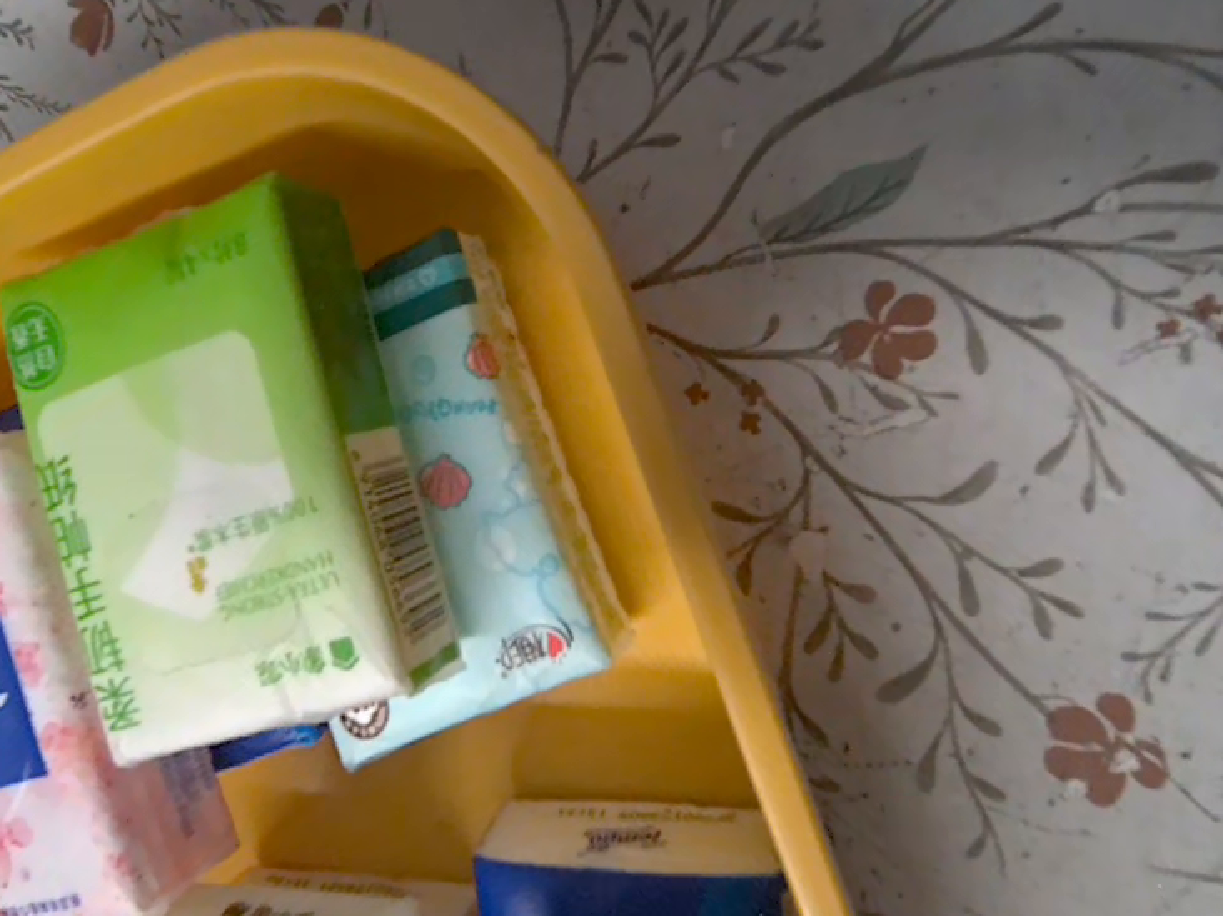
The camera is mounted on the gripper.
- Using clock directions with 12 straight ahead, is the green packet @ (191,347) nearer 3 o'clock or 9 o'clock for someone behind the camera facing the same way?
- 9 o'clock.
- After a pan to centre the green packet @ (191,347) that goes twice as far as needed, on which side of centre does the green packet @ (191,347) end up, left or right?
- Right.
